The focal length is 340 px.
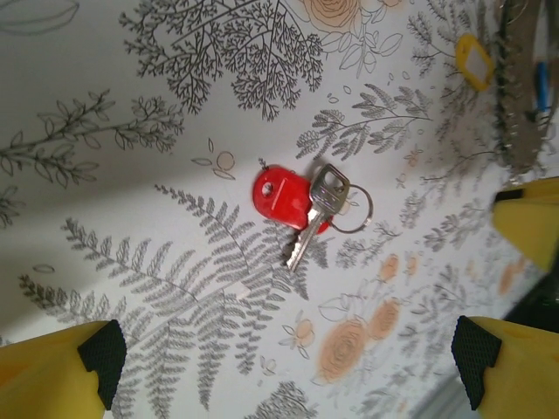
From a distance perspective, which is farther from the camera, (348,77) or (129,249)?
(348,77)

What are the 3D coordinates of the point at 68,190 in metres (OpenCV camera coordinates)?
(-0.064, -0.006, 0.100)

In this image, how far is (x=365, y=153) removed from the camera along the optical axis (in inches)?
7.06

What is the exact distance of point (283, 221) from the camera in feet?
0.50

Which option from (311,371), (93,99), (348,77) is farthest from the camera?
(311,371)

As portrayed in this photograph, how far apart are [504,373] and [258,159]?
104 millimetres

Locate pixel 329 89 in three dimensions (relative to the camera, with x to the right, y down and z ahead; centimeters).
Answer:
(2.2, -5.5, 15.5)

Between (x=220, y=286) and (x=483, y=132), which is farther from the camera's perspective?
(x=483, y=132)

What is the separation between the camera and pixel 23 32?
87 mm

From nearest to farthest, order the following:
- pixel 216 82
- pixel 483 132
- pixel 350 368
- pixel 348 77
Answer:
pixel 216 82
pixel 348 77
pixel 350 368
pixel 483 132

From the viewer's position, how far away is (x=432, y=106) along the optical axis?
20.9 centimetres

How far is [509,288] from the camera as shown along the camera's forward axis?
1.250 feet

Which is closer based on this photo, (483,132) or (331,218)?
(331,218)

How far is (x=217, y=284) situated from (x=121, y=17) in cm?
9.8

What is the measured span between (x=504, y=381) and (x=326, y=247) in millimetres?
107

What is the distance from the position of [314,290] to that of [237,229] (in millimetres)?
61

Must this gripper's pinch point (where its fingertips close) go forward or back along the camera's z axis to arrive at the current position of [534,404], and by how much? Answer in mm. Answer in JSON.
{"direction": "back", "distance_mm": 28}

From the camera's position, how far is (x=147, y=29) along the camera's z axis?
10.4cm

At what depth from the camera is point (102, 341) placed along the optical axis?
85mm

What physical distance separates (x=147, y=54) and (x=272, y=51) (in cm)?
4.9

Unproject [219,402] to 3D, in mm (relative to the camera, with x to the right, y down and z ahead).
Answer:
(-29, 88, 154)

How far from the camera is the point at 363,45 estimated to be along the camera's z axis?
162mm

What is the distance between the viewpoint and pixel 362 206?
18.7 centimetres

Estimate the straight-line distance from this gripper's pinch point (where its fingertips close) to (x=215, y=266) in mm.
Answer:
54

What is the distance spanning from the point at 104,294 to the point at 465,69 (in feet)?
0.80

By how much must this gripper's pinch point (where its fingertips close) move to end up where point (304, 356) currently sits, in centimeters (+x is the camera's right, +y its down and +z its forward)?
(1.0, 4.5, 9.0)

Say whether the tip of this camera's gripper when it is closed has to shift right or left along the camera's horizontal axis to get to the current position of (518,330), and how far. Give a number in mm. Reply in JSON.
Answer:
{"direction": "right", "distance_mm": 55}
